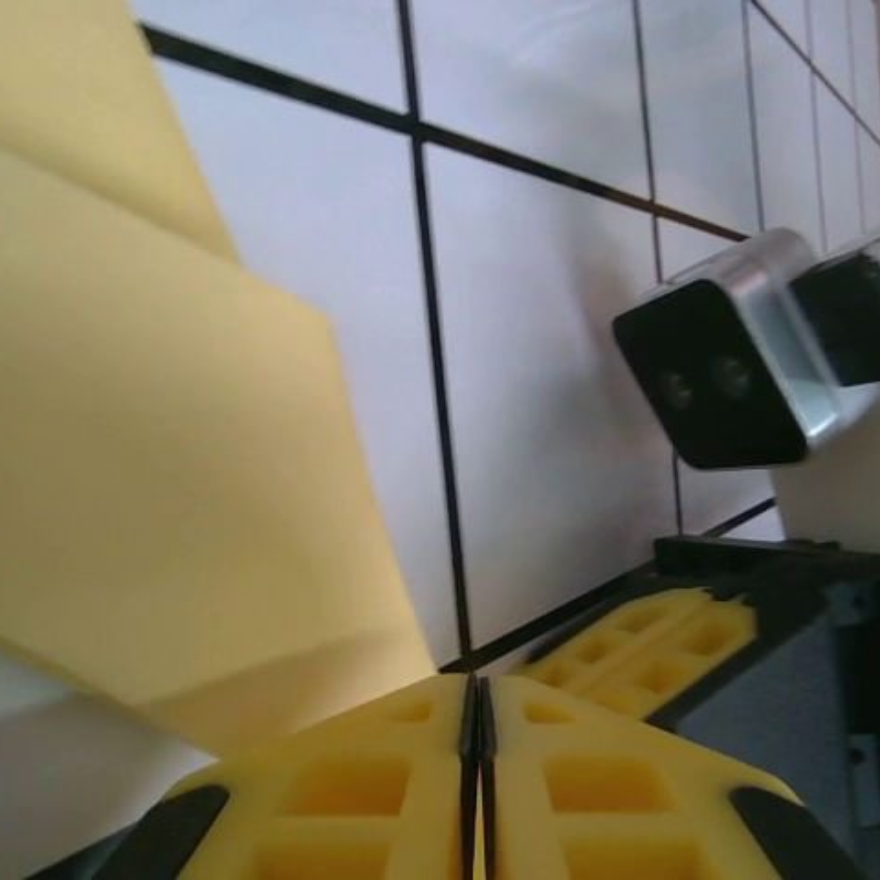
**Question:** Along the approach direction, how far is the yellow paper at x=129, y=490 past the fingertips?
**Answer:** About 8 millimeters.

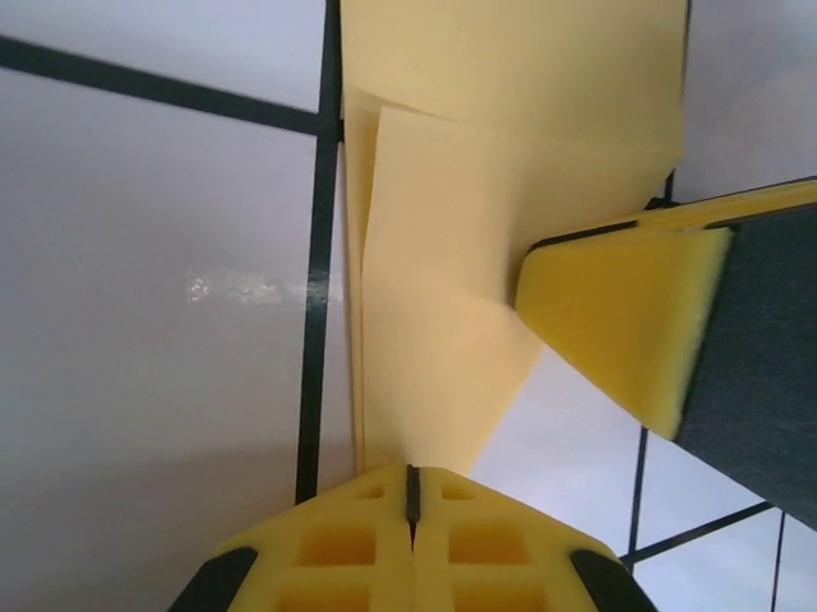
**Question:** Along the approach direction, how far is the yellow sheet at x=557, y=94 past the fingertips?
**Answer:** About 52 millimeters.

